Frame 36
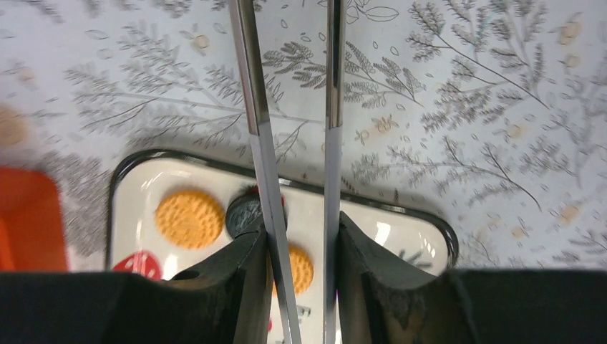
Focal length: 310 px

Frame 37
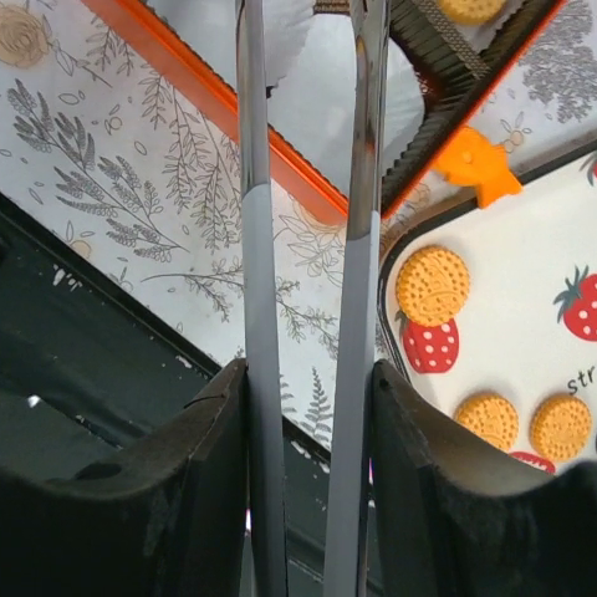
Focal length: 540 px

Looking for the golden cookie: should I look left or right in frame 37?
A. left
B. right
B. right
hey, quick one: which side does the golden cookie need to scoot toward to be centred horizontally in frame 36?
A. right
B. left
A. right
